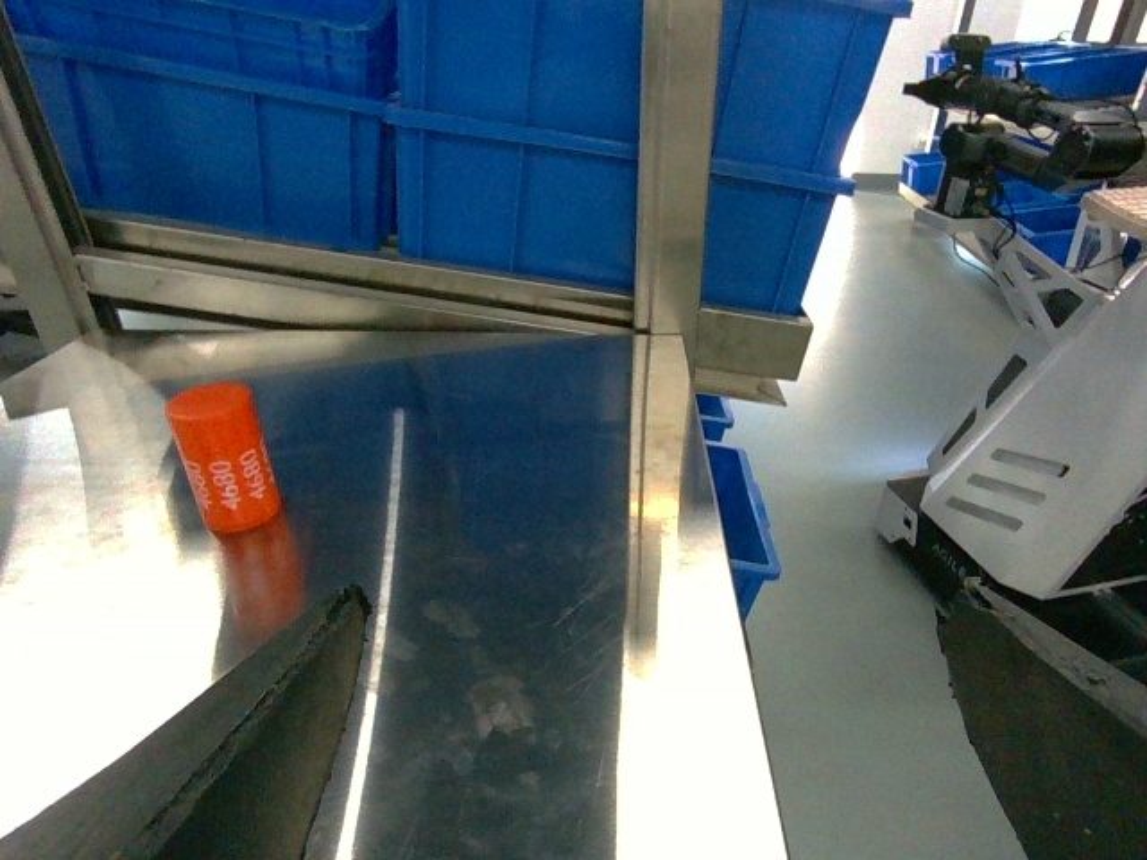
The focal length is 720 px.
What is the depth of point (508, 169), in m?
0.733
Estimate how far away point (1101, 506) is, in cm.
116.6
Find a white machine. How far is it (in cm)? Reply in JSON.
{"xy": [1058, 466], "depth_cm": 123.4}
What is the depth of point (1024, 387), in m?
1.298
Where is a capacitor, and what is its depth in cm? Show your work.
Location: (226, 457)
Opposite edges: (202, 383), (248, 530)
Apparent size = sqrt((248 - 202)^2 + (530 - 383)^2) = 154 px
Actual size: about 9.4 cm
Depth = focal length * actual size / apparent size = 720 * 9.4 / 154 = 43.9 cm
